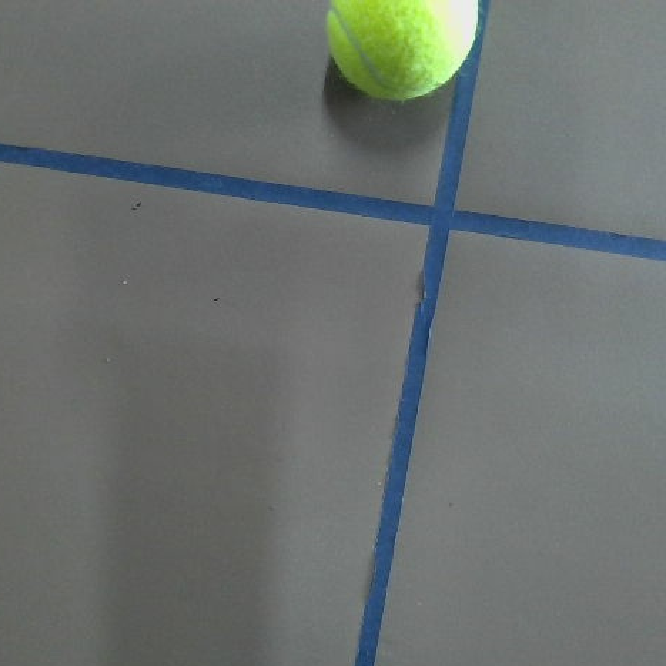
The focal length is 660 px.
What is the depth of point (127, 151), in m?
0.350
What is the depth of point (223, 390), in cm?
35.3
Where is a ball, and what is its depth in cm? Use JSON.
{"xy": [401, 44], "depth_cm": 28.0}
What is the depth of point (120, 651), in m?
0.364
